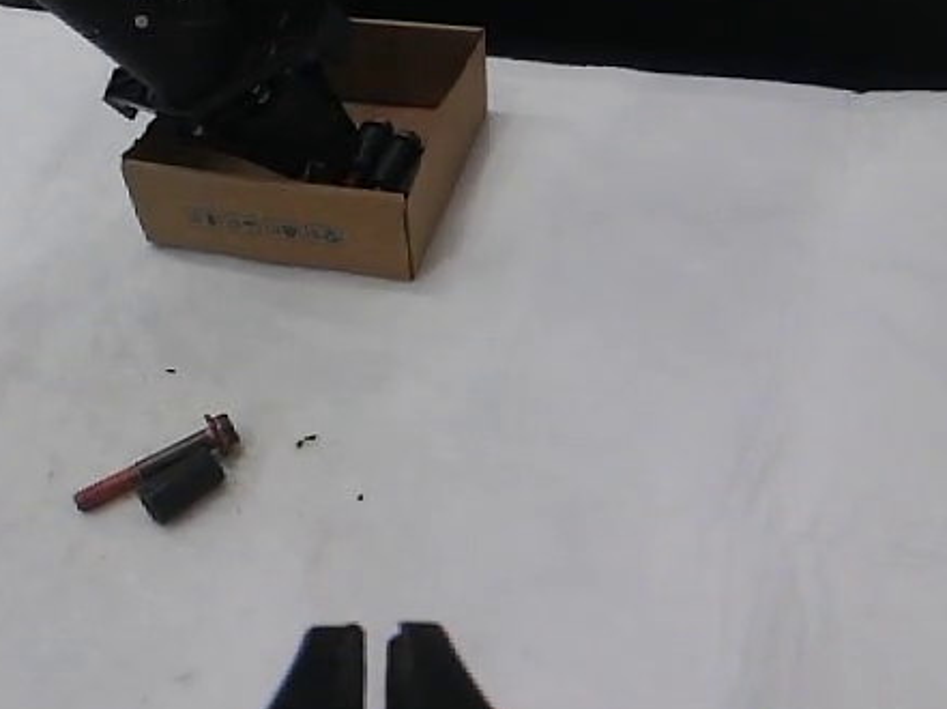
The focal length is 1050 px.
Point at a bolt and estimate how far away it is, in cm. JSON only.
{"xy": [217, 439], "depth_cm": 44.6}
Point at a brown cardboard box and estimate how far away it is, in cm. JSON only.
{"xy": [413, 74], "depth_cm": 58.5}
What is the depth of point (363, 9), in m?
0.71
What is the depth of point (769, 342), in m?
0.46
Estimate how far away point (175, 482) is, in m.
0.43
